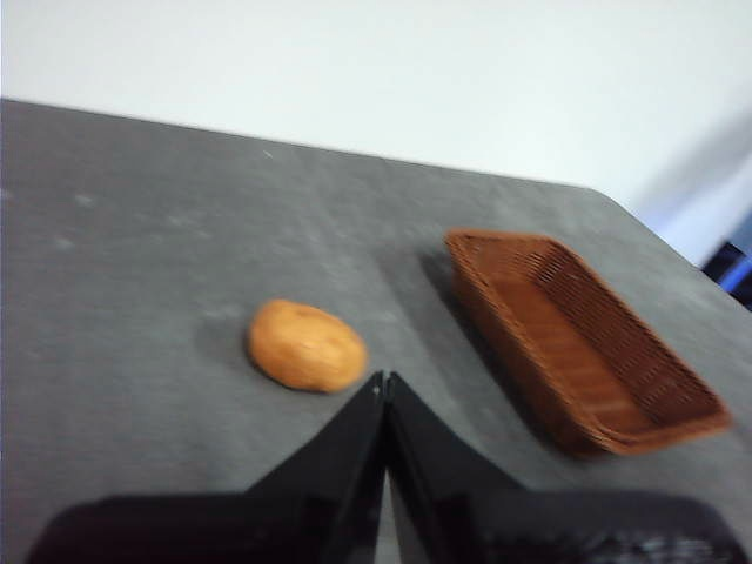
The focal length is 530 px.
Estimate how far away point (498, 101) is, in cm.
86.8
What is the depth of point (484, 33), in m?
0.777
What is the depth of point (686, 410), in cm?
51.4
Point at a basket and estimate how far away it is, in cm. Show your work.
Pixel: (606, 388)
Endpoints: (450, 231), (663, 445)
Size in pixels = sqrt((663 - 450)**2 + (445 - 231)**2) = 302 px
Actual size ~ 28.9 cm
Distance = focal length * actual size / size in pixels = 530 * 28.9 / 302 = 50.7 cm
